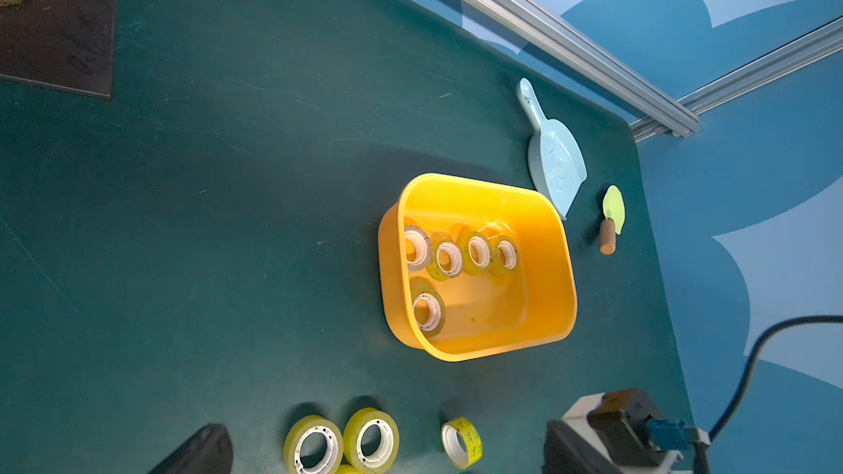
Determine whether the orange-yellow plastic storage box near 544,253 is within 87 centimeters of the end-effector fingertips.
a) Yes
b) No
a)
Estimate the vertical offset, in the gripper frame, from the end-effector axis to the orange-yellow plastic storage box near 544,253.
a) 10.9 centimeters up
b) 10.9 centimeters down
b)
